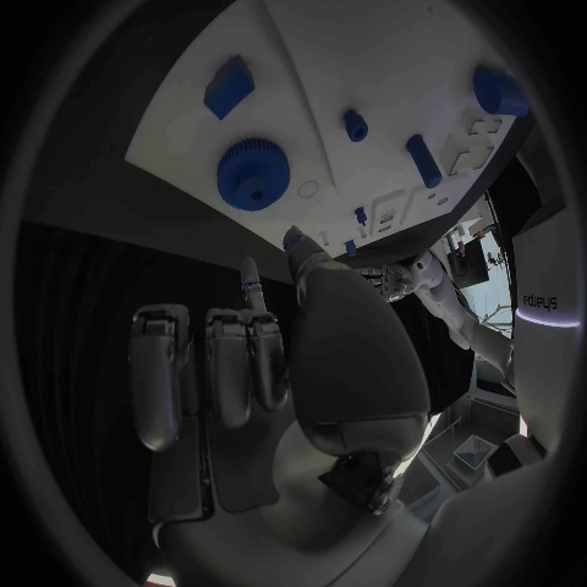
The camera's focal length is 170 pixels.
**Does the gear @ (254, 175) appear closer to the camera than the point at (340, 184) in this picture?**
yep

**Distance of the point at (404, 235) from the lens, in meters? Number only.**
0.359

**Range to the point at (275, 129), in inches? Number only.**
3.7

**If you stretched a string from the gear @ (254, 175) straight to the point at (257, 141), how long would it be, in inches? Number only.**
0.8

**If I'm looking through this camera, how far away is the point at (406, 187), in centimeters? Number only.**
17.7

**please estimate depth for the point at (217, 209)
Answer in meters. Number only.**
0.154

